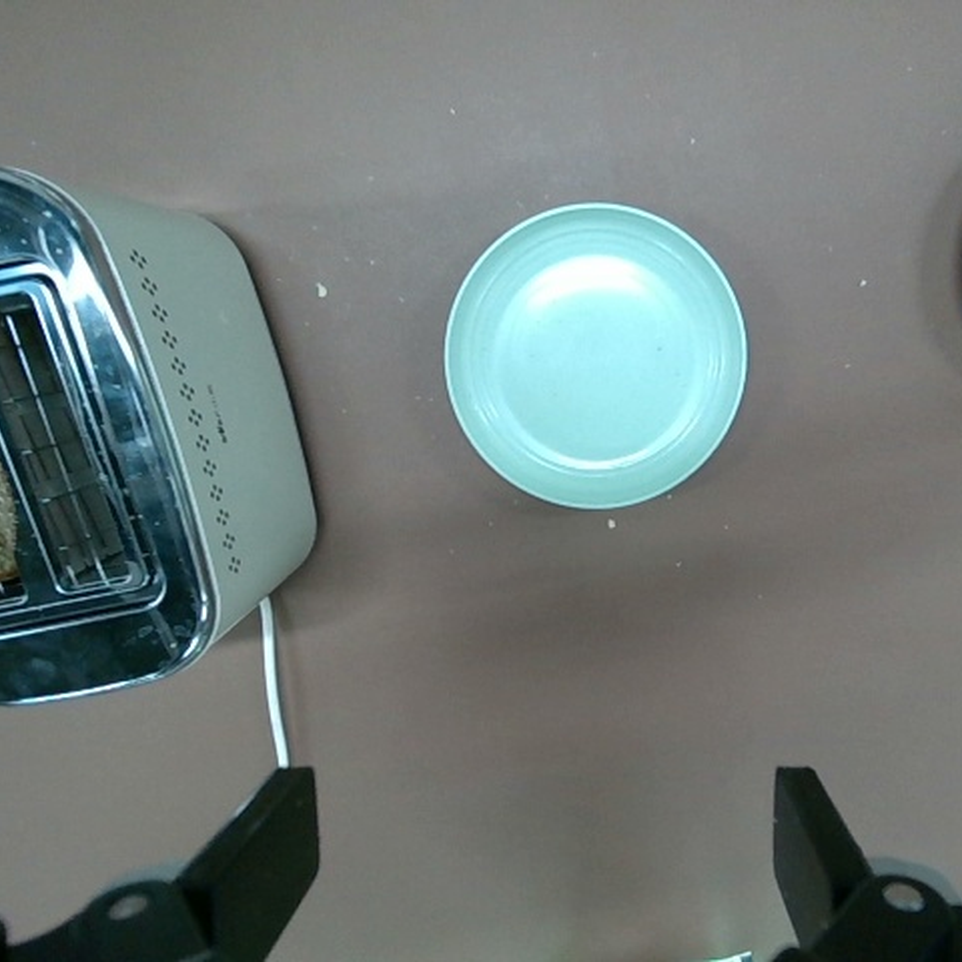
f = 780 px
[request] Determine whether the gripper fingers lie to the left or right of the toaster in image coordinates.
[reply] right
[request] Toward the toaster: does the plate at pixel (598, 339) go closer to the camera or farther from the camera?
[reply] closer
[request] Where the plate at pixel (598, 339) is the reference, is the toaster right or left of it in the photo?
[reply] left
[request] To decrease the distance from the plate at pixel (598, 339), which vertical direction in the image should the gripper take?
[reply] up
